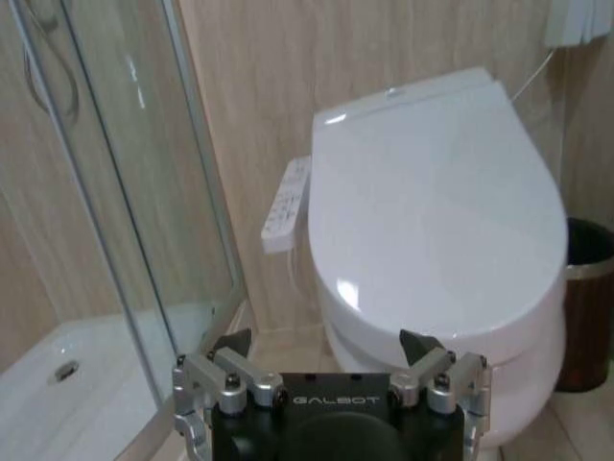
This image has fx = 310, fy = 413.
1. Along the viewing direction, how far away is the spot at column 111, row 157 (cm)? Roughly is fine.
approximately 62 centimeters
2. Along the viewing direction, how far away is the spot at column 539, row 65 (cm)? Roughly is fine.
approximately 74 centimeters
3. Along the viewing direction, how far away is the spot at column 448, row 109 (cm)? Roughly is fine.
approximately 50 centimeters
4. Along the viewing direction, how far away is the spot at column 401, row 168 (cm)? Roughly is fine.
approximately 44 centimeters
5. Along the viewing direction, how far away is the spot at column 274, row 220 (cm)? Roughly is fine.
approximately 53 centimeters
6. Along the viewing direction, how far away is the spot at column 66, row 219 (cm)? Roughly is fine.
approximately 101 centimeters
